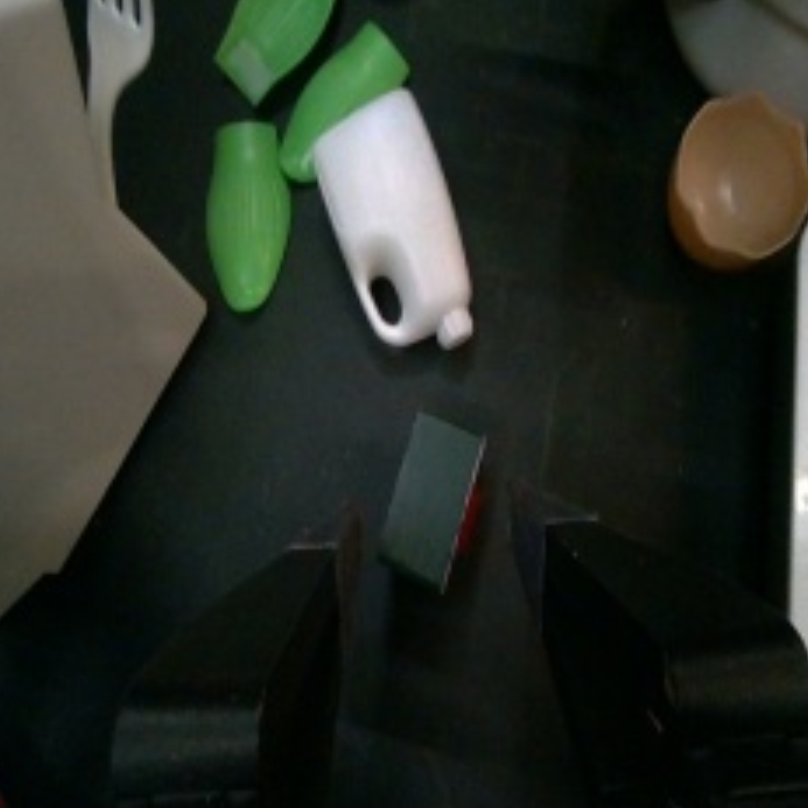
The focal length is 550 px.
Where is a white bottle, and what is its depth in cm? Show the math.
Position in the image: (383, 190)
Endpoints: (341, 244), (452, 211)
Size in the image = √((452 − 341)² + (244 − 211)²) = 116 px
Real size ≈ 3.9 cm
Depth = focal length × real size / size in the image = 550 × 3.9 / 116 = 18.5 cm
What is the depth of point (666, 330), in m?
0.20
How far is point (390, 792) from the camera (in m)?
0.18
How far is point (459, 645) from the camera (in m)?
0.19
